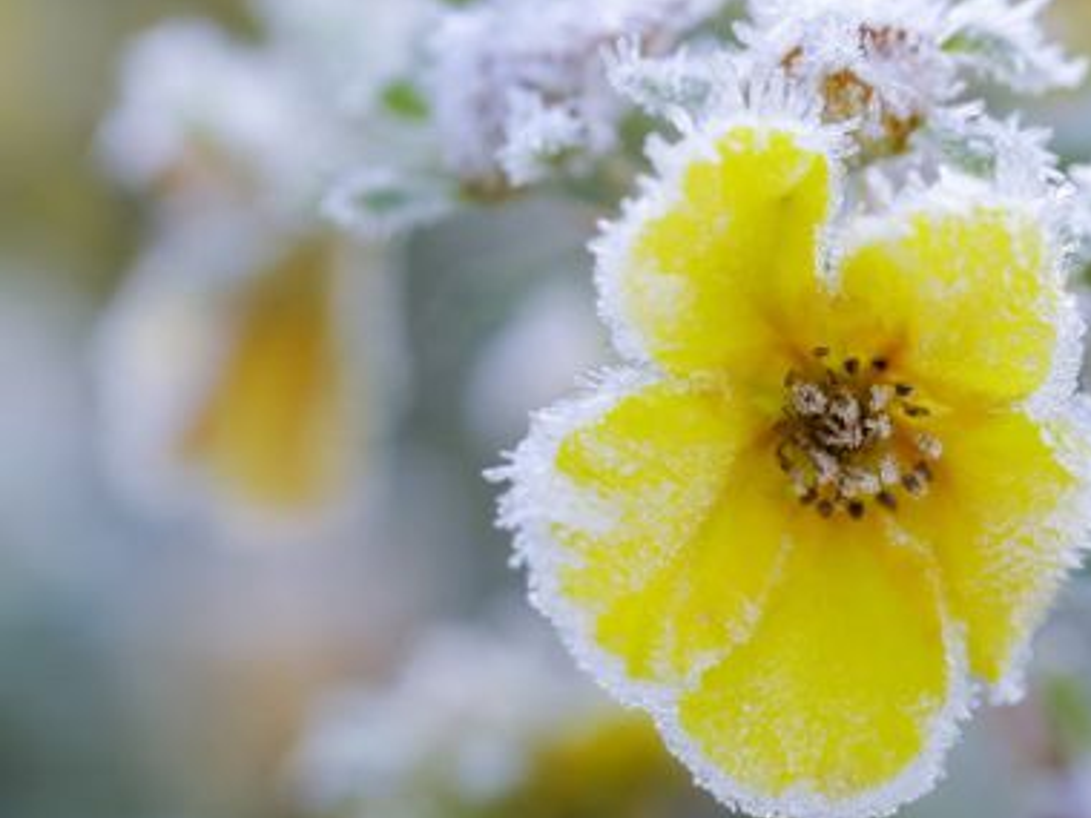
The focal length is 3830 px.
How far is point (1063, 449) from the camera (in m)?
0.169
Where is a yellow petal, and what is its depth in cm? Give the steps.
Location: (831, 684)
Edges: (756, 813), (911, 543)
Size in the image = sqrt((911 - 756)**2 + (813 - 543)**2) = 311 px
Physical size ~ 1.4 cm
Depth = focal length * physical size / size in the image = 3830 * 1.4 / 311 = 17.2 cm
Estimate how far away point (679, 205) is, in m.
0.167
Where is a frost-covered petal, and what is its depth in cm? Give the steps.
Location: (650, 526)
Edges: (644, 383), (650, 698)
Size in the image = sqrt((650 - 644)**2 + (698 - 383)**2) = 315 px
Physical size ~ 1.4 cm
Depth = focal length * physical size / size in the image = 3830 * 1.4 / 315 = 17.0 cm
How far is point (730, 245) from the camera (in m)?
0.169
